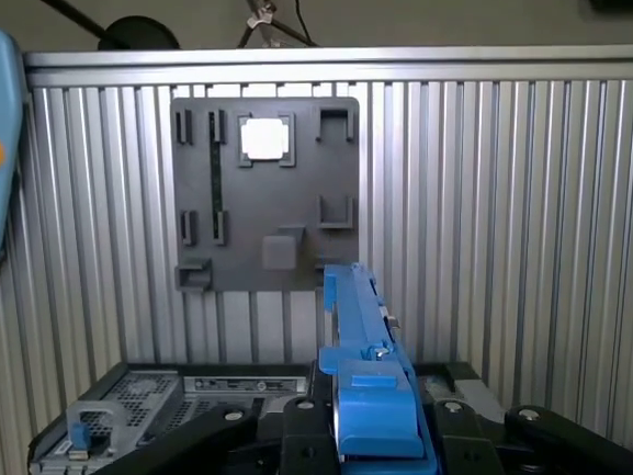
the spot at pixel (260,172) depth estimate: 48 cm.
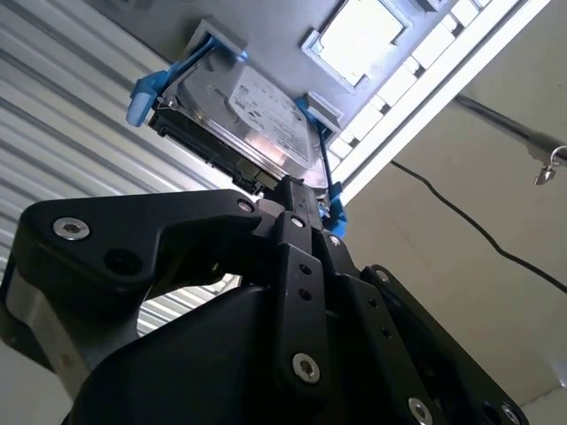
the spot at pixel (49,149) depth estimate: 33 cm.
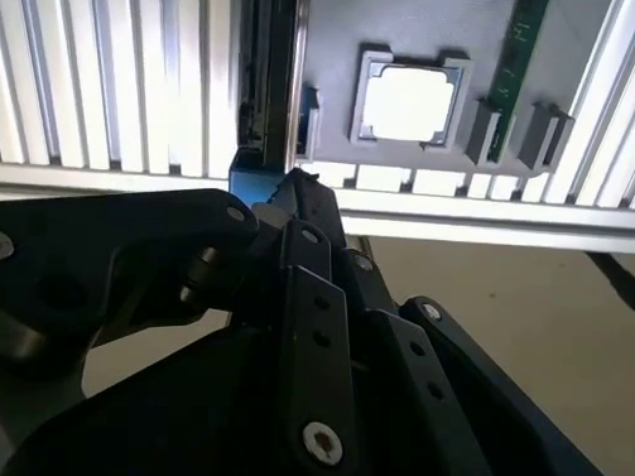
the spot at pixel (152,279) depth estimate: 10 cm.
